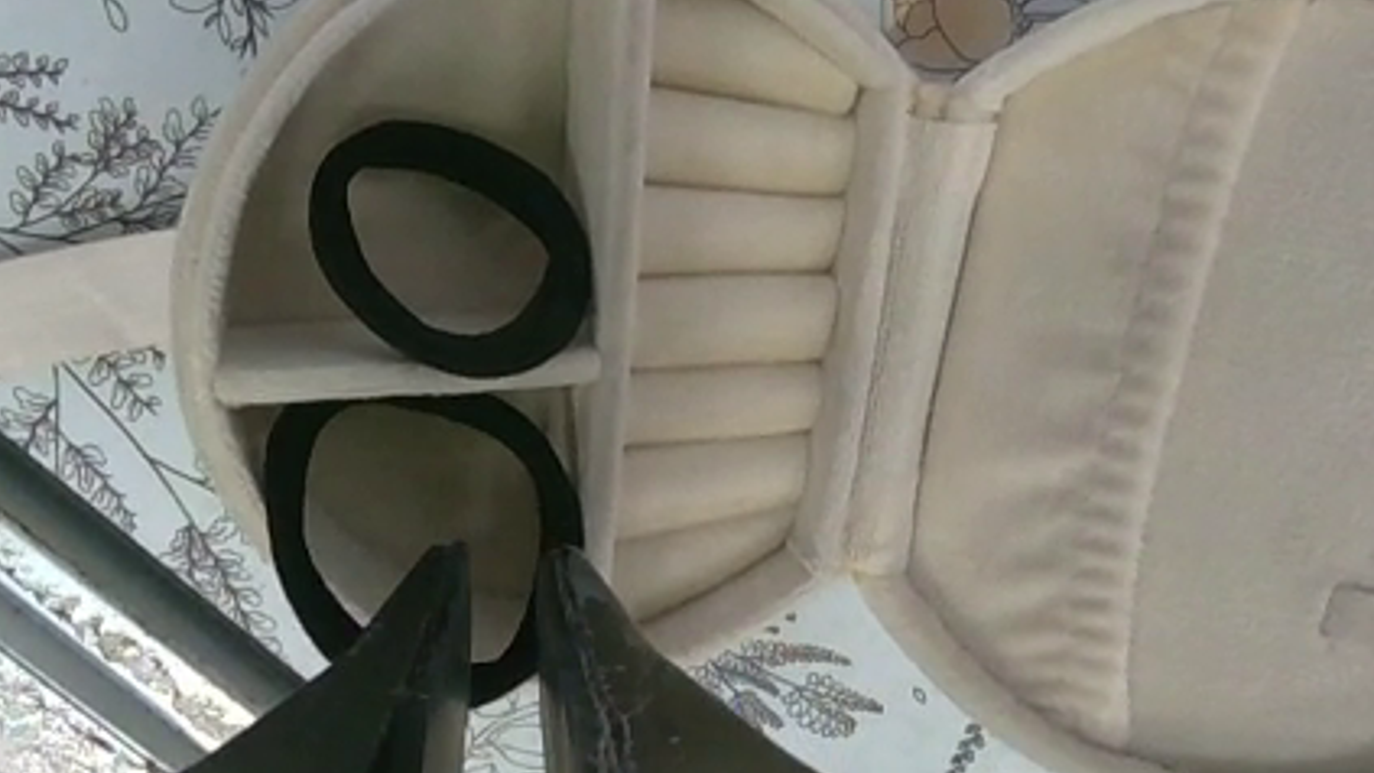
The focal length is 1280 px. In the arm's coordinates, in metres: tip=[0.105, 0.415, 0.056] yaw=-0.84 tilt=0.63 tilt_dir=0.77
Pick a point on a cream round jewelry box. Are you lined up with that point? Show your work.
Cream round jewelry box: pixel (1119, 345)
Going straight down, the gripper lands at: (510, 527)
Gap right in the picture ≈ 0.074 m
Gap up in the picture ≈ 0.026 m
Picture right, in the arm's axes = (cos(yaw), sin(yaw)) = (cos(-0.84), sin(-0.84)) = (0.667, -0.745)
Picture up, in the arm's axes = (-sin(yaw), cos(yaw)) = (0.745, 0.667)
Move = gap right * picture right + gap up * picture up = 0.074 * (0.667, -0.745) + 0.026 * (0.745, 0.667) = (0.069, -0.038) m
Target = tip + move = (0.105, 0.415) + (0.069, -0.038) = (0.174, 0.377) m
Distance to move = sqrt(0.069^2 + (-0.038)^2) = 0.079 m
Lined up (within 0.02 m)? 0.079 >= 0.02, so no
